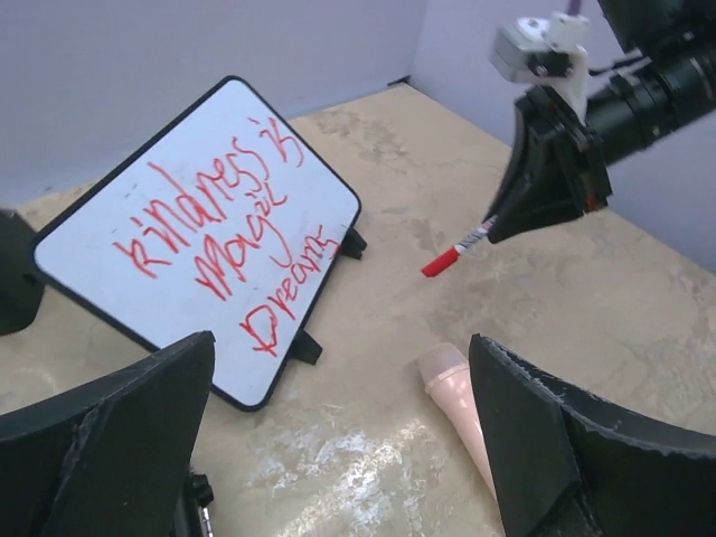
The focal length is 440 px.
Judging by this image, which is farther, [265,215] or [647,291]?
[647,291]

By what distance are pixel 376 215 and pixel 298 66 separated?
12.11 inches

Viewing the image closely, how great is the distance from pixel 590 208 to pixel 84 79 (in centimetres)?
56.2

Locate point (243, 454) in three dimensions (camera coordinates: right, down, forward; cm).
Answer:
(-10.0, 15.1, 35.8)

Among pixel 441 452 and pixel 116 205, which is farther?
pixel 441 452

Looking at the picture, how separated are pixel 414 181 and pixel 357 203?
0.136 metres

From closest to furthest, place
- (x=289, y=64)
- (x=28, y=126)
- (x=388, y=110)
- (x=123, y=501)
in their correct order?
(x=123, y=501), (x=28, y=126), (x=289, y=64), (x=388, y=110)

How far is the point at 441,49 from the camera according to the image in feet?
2.682

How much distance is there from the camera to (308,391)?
40.2 cm

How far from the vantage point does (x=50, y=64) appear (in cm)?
47.6

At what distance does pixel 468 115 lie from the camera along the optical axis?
0.827m

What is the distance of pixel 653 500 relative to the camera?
5.8cm

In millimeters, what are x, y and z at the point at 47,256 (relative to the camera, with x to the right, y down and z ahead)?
(-216, -10, 293)

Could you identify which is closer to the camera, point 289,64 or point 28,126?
point 28,126

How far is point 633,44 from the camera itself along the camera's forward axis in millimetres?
310

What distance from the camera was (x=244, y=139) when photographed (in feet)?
1.469

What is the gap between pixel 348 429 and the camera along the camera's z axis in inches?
15.11

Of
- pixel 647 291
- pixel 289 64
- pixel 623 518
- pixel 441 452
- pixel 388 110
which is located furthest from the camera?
pixel 388 110

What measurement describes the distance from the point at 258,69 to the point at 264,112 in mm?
222

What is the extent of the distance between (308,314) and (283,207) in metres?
0.116

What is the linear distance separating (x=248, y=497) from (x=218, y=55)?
55.3cm

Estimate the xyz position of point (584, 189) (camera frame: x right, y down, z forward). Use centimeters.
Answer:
(16.9, -6.4, 33.4)

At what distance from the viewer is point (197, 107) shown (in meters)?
0.419
